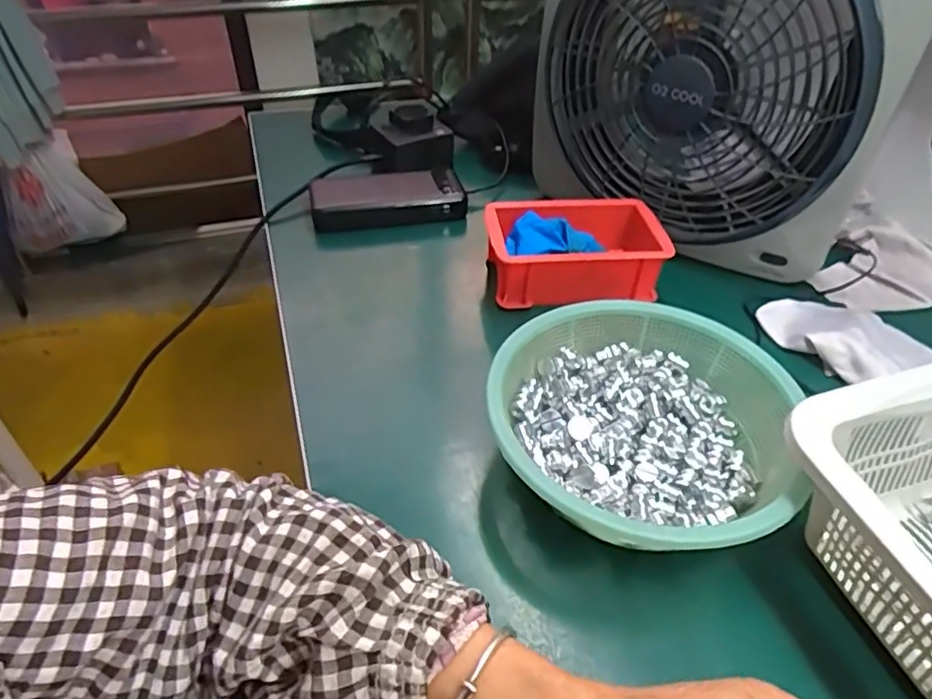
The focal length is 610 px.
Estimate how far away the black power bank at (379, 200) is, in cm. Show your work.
Edge pixels: (311, 207), (465, 193)
True size: about 15.7 cm
Size in pixels = sqrt((465 - 311)^2 + (207 - 193)^2) = 155 px
Depth = focal length * true size / size in pixels = 610 * 15.7 / 155 = 61.8 cm
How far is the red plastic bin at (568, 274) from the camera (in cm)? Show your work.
Edge pixels: (487, 257), (674, 249)
True size: about 16.4 cm
Size in pixels = sqrt((674 - 487)^2 + (257 - 249)^2) = 187 px
Depth = focal length * true size / size in pixels = 610 * 16.4 / 187 = 53.5 cm
